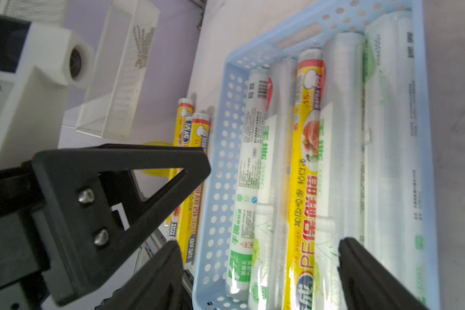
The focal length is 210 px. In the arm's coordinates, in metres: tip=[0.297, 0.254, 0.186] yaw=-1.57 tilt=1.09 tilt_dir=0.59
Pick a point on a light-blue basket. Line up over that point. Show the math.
Light-blue basket: at (222, 130)
Where the gripper would land: (370, 236)
Gap right in the image ~ -0.180 m
Gap up in the image ~ 0.131 m
Image right, in the arm's axes = (cos(yaw), sin(yaw)) = (cos(-1.57), sin(-1.57)) = (0.001, -1.000)
Image up, in the arm's axes = (-sin(yaw), cos(yaw)) = (1.000, 0.001)
Move = gap right * image right + gap up * image up = -0.180 * (0.001, -1.000) + 0.131 * (1.000, 0.001) = (0.131, 0.180) m
Goal = tip + move = (0.297, 0.254) + (0.131, 0.180) = (0.428, 0.434) m
Distance to move = sqrt(0.131**2 + 0.180**2) = 0.223 m
Lined up before the move (within 0.02 m)? 0.223 >= 0.02, so no
